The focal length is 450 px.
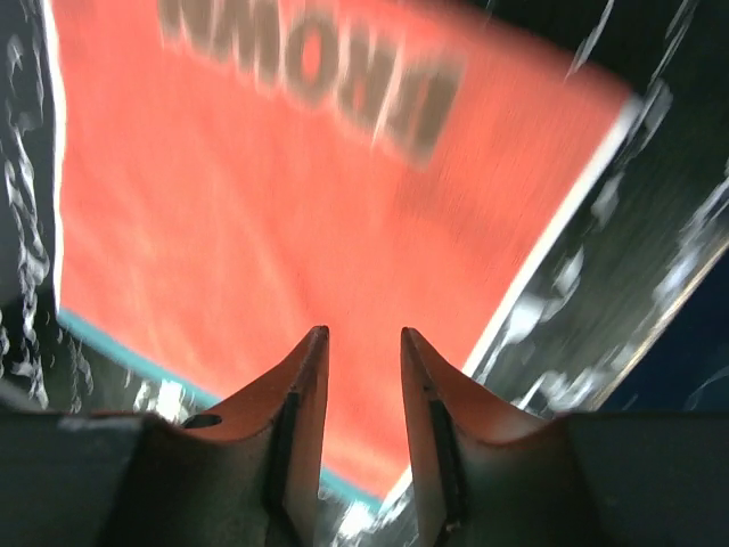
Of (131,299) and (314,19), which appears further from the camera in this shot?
(131,299)

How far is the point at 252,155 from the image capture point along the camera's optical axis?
21.8 cm

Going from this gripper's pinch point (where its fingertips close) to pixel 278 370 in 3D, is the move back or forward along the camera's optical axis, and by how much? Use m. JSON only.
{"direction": "back", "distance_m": 0.046}

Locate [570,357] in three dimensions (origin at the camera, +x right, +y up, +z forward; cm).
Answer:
(9.2, -3.6, 20.3)

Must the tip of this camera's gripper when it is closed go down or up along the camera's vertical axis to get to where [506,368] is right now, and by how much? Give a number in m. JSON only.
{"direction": "down", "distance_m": 0.024}

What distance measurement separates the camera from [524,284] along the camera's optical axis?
0.198 meters

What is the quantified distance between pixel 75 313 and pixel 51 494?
1.026 feet

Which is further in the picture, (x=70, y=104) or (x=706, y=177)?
(x=70, y=104)

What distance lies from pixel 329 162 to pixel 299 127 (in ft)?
0.069

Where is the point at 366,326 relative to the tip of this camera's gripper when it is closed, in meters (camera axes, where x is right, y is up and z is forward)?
(0.000, -0.005, 0.081)

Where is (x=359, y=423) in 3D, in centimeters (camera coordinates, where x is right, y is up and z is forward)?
(-0.5, -7.9, 24.4)

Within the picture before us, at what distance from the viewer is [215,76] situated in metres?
0.210

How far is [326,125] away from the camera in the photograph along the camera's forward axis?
0.655ft

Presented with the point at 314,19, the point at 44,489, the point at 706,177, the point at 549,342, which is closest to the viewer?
the point at 44,489

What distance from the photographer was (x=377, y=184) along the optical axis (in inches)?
8.00

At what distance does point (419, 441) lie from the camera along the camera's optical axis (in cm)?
9.4

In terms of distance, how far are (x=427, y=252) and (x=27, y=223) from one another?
10.61 inches

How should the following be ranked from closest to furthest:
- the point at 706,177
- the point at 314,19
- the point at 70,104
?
the point at 706,177 < the point at 314,19 < the point at 70,104

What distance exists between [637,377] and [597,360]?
18mm

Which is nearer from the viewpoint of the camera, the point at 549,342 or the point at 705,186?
the point at 705,186

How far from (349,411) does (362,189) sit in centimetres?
12.0

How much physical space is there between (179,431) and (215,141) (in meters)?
0.209

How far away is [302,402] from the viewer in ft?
0.282

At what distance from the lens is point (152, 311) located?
28.1cm

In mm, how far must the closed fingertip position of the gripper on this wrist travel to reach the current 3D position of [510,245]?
84

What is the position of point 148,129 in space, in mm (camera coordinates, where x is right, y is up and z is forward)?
(-116, 78, 233)

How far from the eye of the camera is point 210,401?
292 millimetres
